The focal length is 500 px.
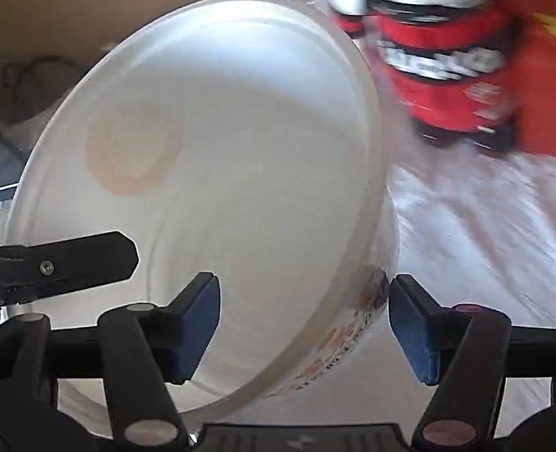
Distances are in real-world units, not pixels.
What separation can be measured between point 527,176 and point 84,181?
0.938 ft

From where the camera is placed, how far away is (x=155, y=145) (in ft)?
0.526

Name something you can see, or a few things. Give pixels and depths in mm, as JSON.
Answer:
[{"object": "panda toy", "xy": [423, 13], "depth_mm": 224}]

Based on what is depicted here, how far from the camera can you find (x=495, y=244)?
0.311 m

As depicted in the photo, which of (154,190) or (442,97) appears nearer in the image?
(154,190)

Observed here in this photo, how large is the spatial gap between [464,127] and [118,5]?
31.1cm

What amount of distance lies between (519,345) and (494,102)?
9.19 inches

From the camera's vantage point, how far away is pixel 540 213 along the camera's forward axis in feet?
1.003

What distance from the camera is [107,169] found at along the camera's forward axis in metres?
0.164

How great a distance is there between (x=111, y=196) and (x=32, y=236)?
3.3 centimetres

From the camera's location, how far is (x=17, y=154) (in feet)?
1.271

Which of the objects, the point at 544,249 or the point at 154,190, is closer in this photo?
the point at 154,190

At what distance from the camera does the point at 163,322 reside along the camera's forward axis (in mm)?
103

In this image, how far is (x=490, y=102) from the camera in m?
0.281

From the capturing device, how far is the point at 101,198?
0.166 metres

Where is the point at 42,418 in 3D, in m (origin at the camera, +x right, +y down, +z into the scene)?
(-0.031, 0.026, 0.059)

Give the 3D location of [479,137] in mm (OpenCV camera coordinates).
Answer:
(137, -58, 320)
